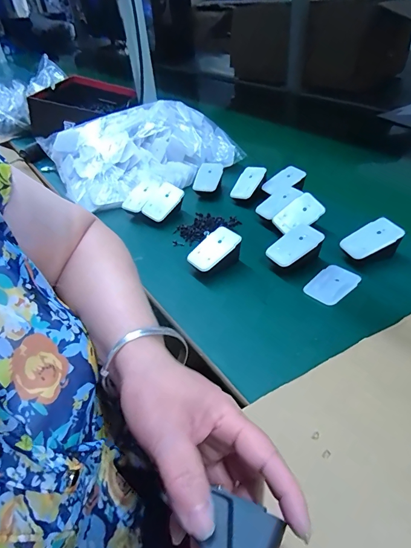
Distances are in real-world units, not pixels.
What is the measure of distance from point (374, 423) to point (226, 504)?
171 millimetres

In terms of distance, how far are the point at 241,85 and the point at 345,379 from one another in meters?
1.271

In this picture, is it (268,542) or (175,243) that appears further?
(175,243)

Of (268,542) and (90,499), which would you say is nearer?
(268,542)

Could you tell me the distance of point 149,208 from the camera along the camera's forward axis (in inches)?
22.27

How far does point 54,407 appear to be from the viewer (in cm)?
23.3

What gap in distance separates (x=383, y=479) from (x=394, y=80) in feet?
4.221

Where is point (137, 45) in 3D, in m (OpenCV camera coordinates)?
(-0.154, -0.518, 0.793)

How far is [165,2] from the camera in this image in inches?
61.21

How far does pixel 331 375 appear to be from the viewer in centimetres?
33.4

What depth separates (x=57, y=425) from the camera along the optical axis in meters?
0.233

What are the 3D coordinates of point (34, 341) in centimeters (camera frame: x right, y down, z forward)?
(-11.4, 4.5, 23.5)

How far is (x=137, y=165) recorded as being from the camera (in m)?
0.656

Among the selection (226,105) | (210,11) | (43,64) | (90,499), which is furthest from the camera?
(210,11)

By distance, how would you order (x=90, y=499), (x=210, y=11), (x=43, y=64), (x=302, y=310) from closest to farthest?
(x=90, y=499)
(x=302, y=310)
(x=43, y=64)
(x=210, y=11)

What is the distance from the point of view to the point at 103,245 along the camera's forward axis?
0.342 m

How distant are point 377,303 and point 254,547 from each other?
0.305 meters

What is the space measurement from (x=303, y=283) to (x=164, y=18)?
166.2cm

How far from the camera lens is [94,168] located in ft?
2.081

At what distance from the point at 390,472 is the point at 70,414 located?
0.244 meters

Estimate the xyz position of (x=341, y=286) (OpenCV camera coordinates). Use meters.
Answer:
(0.168, 0.015, 0.433)

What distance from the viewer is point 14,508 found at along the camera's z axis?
0.194m

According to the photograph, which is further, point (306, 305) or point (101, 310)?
point (306, 305)
